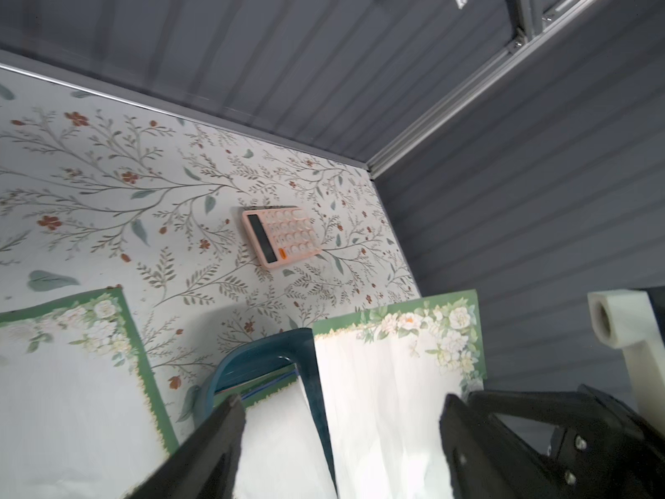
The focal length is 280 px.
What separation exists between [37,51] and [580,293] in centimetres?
92.9

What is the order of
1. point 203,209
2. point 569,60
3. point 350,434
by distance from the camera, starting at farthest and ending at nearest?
point 569,60 → point 203,209 → point 350,434

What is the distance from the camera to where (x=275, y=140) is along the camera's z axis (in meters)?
0.551

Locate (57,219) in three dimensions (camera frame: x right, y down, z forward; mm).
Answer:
(-257, -27, 269)

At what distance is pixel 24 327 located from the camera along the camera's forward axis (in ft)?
0.745

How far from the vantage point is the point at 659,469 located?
0.141 meters

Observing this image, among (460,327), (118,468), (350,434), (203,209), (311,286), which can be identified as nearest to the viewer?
(350,434)

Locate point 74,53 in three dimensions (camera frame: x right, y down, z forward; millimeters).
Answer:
(-304, -217, 339)

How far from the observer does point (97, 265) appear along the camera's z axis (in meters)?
0.276

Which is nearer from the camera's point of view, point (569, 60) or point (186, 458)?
point (186, 458)

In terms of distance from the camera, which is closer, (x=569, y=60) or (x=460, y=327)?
(x=460, y=327)

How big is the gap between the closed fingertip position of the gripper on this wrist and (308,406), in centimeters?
29.3

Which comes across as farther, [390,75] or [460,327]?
[390,75]

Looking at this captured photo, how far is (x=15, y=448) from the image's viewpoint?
0.201 meters

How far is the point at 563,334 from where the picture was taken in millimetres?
585

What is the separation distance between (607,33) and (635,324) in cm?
66.3

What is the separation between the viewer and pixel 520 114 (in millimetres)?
616

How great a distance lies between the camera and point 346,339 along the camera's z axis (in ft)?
0.638

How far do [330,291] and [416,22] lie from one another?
454 mm

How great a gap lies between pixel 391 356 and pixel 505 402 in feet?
0.270

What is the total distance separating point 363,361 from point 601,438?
141mm

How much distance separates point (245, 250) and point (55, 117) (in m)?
0.235

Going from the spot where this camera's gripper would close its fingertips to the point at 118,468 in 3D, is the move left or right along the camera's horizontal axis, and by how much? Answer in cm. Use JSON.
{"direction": "left", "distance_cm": 17.4}

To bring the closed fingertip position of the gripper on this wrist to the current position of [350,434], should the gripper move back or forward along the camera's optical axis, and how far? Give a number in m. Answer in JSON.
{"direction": "forward", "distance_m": 0.089}

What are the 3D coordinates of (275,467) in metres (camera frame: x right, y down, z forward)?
(-0.059, 0.214, 0.296)

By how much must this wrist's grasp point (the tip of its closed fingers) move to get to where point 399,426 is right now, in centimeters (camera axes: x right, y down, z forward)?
(4.4, 6.5, 9.8)

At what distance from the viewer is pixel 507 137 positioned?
2.081 ft
